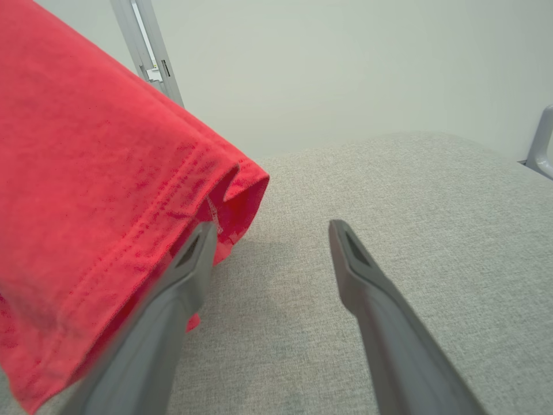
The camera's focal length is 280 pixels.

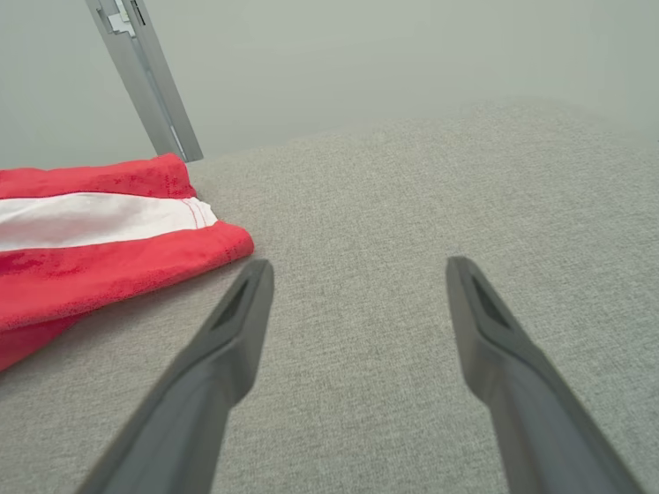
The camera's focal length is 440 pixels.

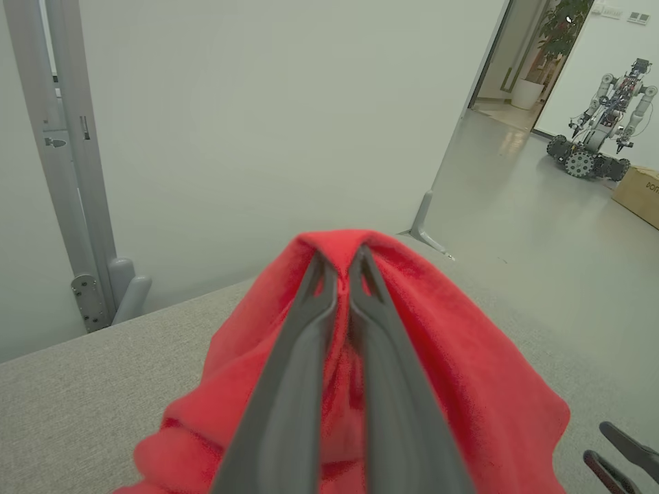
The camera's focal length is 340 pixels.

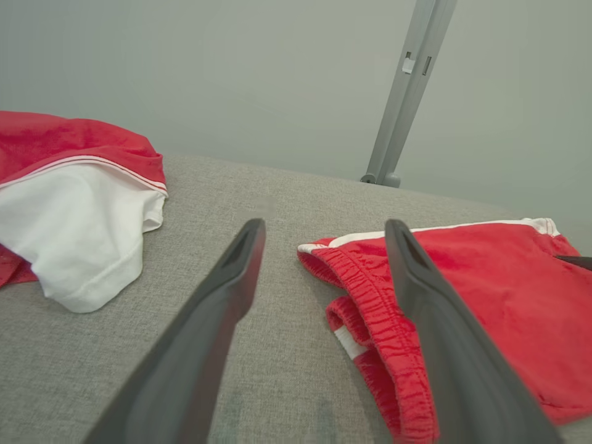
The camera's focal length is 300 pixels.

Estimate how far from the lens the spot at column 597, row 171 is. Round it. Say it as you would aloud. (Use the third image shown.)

One hundred two inches

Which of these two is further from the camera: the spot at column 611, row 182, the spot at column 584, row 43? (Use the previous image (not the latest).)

The spot at column 584, row 43

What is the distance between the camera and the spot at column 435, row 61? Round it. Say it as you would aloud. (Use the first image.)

Twenty-six inches

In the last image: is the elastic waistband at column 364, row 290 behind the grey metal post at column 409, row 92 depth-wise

No

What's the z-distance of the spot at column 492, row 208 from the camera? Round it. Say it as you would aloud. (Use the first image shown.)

Eleven inches

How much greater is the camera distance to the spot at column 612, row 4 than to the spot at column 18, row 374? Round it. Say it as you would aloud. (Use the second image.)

Seventeen inches

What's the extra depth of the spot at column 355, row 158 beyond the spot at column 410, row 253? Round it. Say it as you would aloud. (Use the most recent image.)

Twenty-three inches

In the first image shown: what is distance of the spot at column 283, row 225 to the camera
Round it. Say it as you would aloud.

Eleven inches

